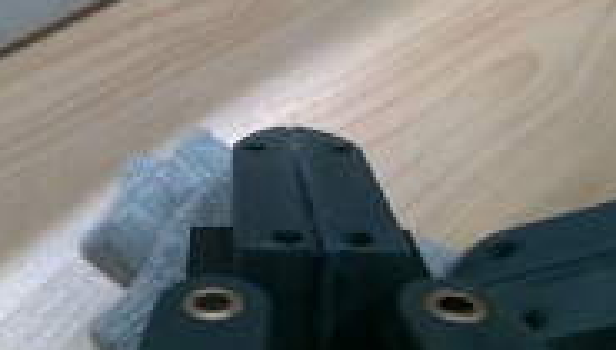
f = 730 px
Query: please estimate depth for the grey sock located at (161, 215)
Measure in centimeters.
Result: 11.4
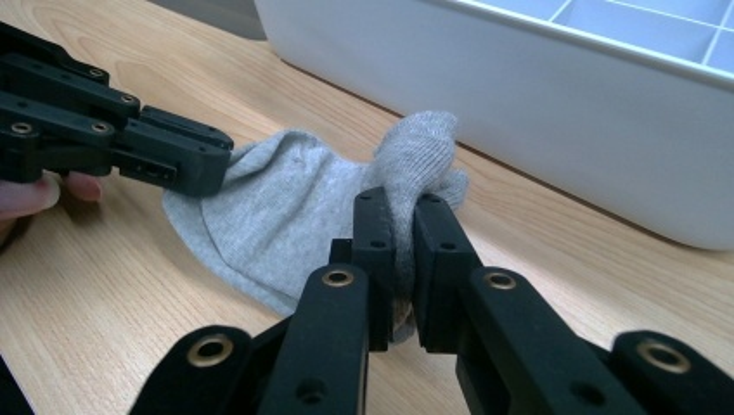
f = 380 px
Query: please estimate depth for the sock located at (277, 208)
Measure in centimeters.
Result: 17.2
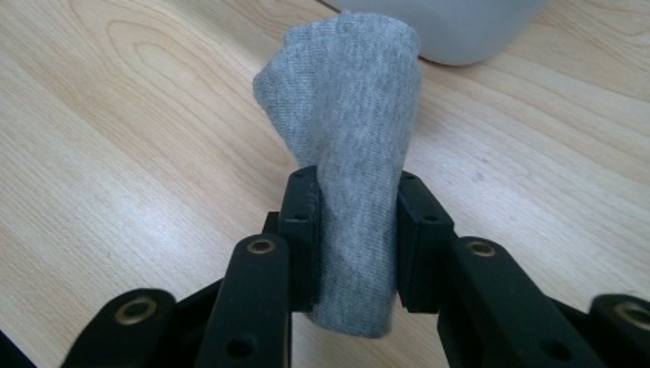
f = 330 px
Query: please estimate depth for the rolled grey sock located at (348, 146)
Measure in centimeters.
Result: 8.1
